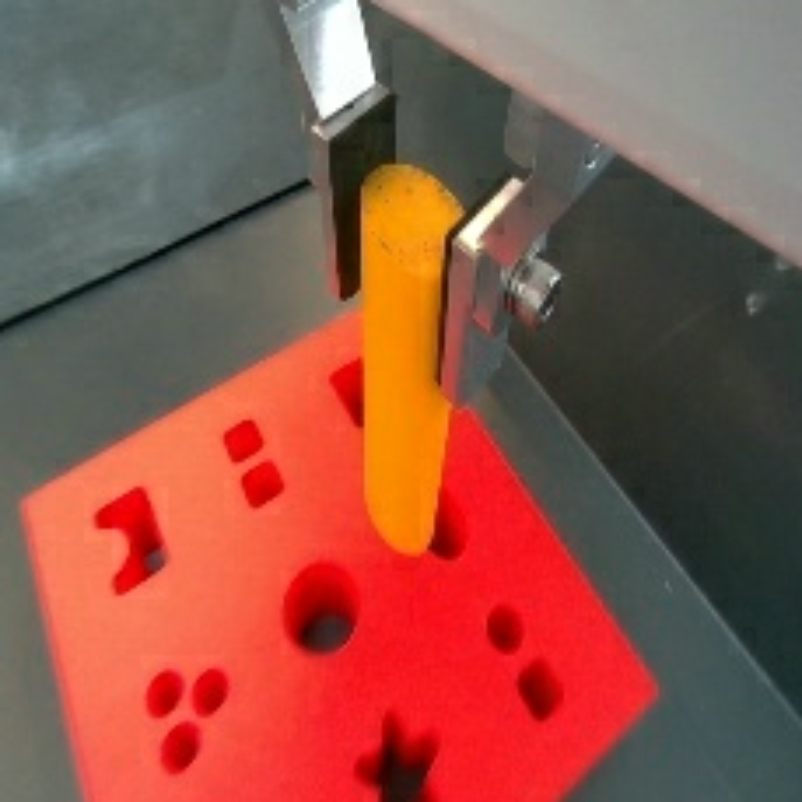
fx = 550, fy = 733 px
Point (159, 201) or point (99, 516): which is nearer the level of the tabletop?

Point (159, 201).

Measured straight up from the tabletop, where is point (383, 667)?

Approx. 4.9 cm.

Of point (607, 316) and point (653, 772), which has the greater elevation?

Point (607, 316).

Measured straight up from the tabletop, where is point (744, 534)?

Approx. 3.8 cm.

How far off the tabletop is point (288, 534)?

Approx. 4.9 cm.

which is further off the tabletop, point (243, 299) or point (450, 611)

Point (450, 611).

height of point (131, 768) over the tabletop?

Approx. 5.0 cm.

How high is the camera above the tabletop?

Approx. 29.9 cm.

